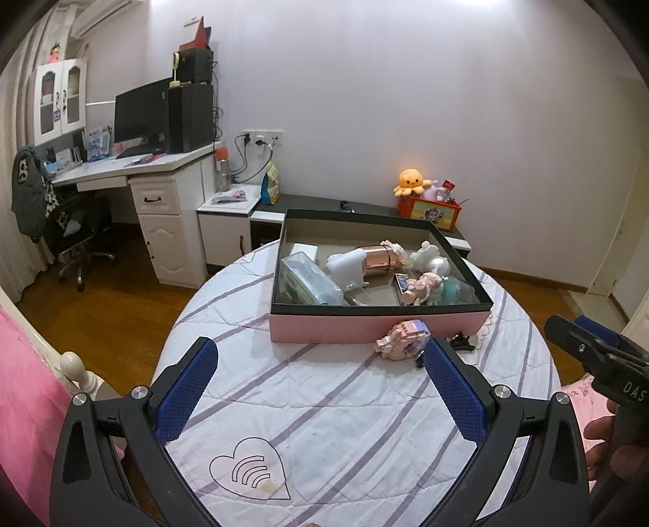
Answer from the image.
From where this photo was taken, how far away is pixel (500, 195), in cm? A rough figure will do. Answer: 132 centimetres.
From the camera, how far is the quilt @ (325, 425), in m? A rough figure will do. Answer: 0.20 metres.
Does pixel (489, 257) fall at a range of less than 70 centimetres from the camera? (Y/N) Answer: N.
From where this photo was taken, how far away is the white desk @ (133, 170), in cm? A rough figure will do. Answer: 88 centimetres.
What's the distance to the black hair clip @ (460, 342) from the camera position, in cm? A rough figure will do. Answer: 27 centimetres.
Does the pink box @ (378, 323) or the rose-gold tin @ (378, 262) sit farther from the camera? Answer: The rose-gold tin.
